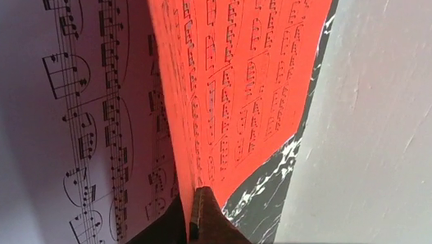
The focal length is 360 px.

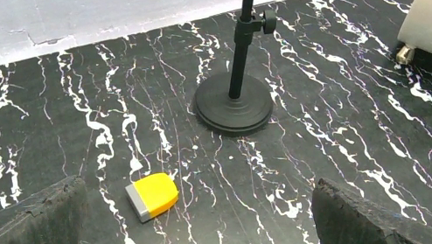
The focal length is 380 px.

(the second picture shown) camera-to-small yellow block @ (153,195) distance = 17 in
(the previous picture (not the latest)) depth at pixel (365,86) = 15 in
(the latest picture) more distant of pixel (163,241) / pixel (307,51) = pixel (307,51)
